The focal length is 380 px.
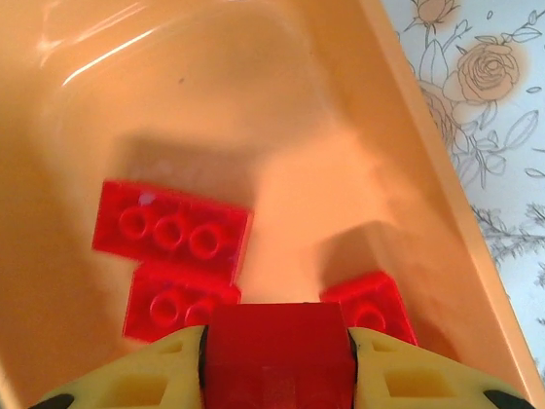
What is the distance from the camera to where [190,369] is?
7.0 centimetres

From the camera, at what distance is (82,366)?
0.15 metres

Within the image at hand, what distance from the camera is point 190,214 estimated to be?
0.16 meters

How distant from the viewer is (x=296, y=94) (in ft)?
0.57

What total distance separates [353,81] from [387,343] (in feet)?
0.34

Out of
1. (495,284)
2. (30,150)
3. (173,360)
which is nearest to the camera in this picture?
(173,360)

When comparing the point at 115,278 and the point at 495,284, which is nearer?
the point at 495,284

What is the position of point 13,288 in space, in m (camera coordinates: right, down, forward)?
(-0.095, 0.031, 0.137)

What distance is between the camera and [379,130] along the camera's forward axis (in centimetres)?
14.4

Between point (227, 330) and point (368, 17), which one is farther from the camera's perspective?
point (368, 17)

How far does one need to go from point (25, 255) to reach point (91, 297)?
0.04m

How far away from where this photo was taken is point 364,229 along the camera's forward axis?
0.17m

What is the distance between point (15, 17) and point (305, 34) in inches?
4.39

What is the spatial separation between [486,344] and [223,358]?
100 mm

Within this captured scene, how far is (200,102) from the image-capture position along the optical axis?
17.6cm

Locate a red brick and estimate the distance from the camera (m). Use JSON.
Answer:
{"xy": [276, 385], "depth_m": 0.072}

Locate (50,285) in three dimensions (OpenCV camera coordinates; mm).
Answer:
(-91, 33, 154)

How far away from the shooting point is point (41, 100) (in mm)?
168

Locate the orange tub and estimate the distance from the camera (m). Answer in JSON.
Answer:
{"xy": [402, 117], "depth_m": 0.121}
